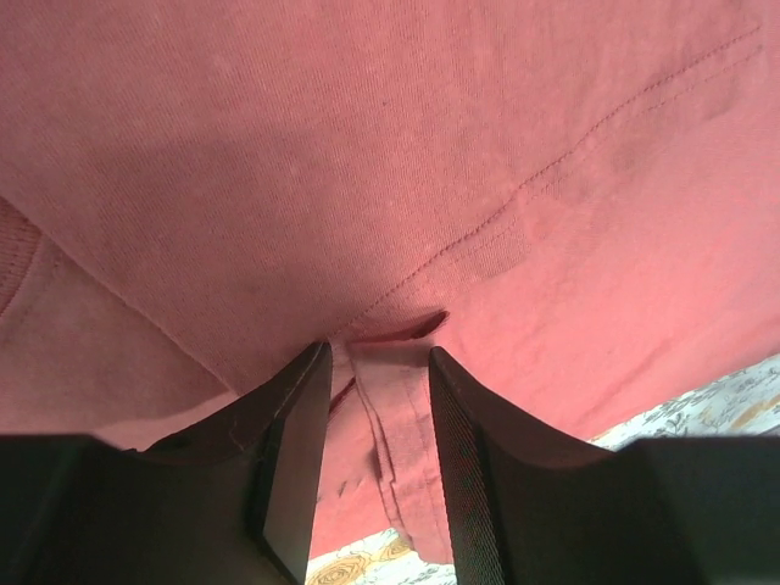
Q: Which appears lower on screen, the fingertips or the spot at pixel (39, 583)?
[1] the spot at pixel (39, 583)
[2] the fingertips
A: [1] the spot at pixel (39, 583)
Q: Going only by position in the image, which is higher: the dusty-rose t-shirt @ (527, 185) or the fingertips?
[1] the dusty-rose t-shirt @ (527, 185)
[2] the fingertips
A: [1] the dusty-rose t-shirt @ (527, 185)
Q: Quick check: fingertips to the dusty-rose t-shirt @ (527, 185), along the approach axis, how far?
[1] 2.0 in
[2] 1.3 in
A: [2] 1.3 in
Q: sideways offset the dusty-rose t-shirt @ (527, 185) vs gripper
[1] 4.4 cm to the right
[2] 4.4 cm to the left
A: [1] 4.4 cm to the right
